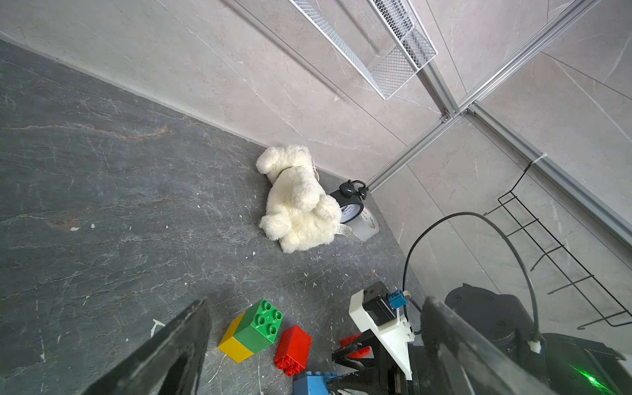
Question: Is the yellow brick at column 231, row 347 located right of the jaws in this frame? Return a boolean.
Answer: false

Question: Depth check: is the yellow brick at column 231, row 347 closer to or farther from the camera than the plush toy is? Answer closer or farther.
Answer: closer

Question: Look at the plush toy. Is the green brick at column 257, row 329 farther from the camera than that, or closer?
Answer: closer

Question: In the image, to move the plush toy to the yellow brick at column 231, row 347, is the direction down or up?
Answer: down

Question: to line up with the green brick at column 257, row 329, should the gripper go left or right?
Answer: left

Question: Should the gripper move to the right or to the left in order to pull away from the plush toy?
Answer: right

